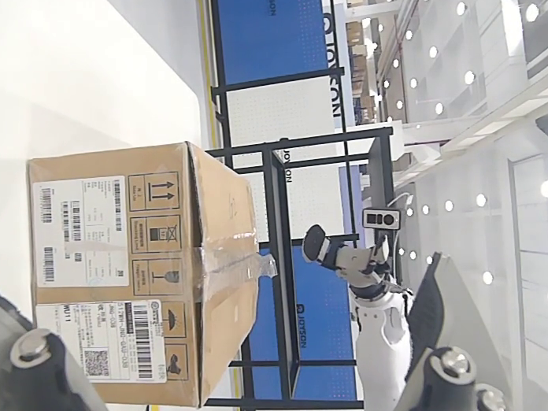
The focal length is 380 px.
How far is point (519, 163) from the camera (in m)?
4.489
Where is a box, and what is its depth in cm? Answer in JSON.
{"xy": [147, 264], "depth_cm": 33.7}
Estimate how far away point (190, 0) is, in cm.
295.4
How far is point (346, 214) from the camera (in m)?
3.214
